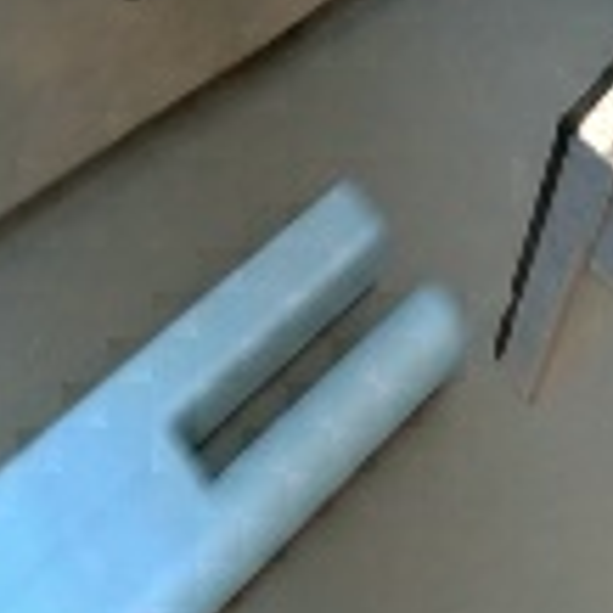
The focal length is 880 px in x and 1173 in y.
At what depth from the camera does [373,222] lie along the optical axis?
25.1cm

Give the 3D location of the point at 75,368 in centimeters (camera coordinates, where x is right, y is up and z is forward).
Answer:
(-6.5, -1.3, 24.7)

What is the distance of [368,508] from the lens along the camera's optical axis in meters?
0.231

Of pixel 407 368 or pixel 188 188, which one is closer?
pixel 407 368

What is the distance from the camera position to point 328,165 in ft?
0.938

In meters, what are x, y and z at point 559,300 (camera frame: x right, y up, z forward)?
(0.036, 0.001, 0.127)

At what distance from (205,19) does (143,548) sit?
0.471 feet

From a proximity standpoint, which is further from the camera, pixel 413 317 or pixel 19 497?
pixel 413 317

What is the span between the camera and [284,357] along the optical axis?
0.243 metres

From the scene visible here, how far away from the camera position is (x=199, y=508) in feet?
0.680

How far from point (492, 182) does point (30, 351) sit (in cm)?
14.8

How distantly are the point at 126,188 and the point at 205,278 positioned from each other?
0.038 meters

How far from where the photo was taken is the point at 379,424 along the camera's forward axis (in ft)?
0.744

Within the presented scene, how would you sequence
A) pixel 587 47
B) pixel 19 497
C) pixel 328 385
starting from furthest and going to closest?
1. pixel 587 47
2. pixel 328 385
3. pixel 19 497

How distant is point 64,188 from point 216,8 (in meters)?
0.068

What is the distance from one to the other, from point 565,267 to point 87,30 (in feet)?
0.623

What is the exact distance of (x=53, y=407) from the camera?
241 millimetres

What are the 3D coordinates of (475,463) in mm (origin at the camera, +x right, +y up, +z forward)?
(45, -32, 239)

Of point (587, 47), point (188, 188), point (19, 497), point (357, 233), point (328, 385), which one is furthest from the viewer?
point (587, 47)

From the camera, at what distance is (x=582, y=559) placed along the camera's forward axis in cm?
22.7

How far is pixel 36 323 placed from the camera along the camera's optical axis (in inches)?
9.98

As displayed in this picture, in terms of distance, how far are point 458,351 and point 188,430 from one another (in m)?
0.074

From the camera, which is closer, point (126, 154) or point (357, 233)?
point (357, 233)
